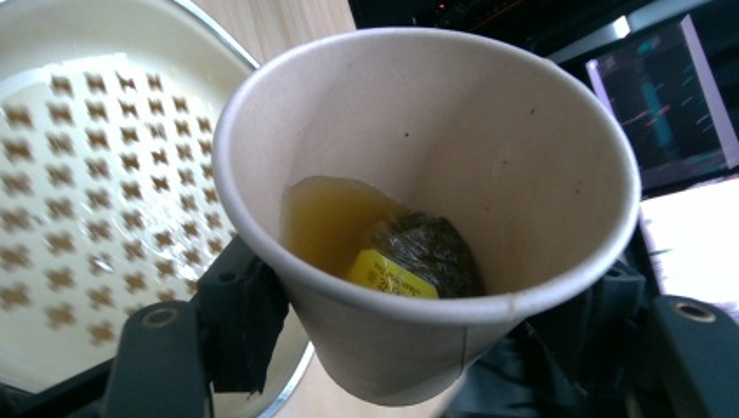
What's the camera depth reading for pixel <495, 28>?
1848 mm
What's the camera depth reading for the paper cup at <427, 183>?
125 mm
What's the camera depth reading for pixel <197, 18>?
152 mm
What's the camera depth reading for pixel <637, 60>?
1547 mm
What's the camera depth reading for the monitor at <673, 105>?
1525 mm
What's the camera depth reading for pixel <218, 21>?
329 mm
